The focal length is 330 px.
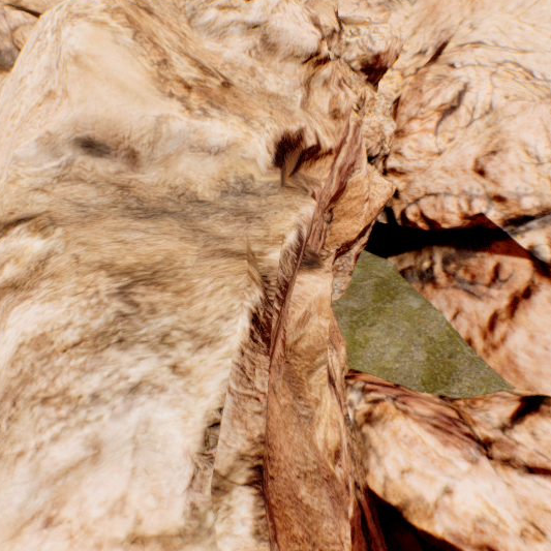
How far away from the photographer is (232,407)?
5.86 ft

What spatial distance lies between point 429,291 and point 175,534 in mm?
15898

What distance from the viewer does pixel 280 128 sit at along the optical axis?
5291 millimetres

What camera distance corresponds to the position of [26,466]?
1.55 metres

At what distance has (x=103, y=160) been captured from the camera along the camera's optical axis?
404cm

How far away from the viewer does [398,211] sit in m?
15.5

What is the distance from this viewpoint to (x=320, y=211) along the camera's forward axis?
907 centimetres

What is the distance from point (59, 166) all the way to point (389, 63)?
580 inches

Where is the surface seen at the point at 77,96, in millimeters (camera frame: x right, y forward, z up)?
(-2375, 3867, 2137)

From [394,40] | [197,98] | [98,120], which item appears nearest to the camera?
[98,120]

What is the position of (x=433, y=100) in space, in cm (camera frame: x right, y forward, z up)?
(640, 1343, 709)

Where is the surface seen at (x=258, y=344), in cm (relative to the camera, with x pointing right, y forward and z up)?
(-11, 209, -44)

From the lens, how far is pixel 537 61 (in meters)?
13.5

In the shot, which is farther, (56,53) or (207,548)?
(56,53)

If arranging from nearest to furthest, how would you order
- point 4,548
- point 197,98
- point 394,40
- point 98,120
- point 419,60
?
point 4,548
point 98,120
point 197,98
point 394,40
point 419,60

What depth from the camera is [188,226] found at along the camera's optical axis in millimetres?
3232

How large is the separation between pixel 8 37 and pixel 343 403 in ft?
49.0

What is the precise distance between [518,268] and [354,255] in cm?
600

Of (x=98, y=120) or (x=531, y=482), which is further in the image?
(x=531, y=482)

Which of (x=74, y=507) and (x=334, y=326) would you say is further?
(x=334, y=326)

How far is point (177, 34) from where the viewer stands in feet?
17.0

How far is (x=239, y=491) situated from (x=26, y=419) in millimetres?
1129

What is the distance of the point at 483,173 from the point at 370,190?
161 inches
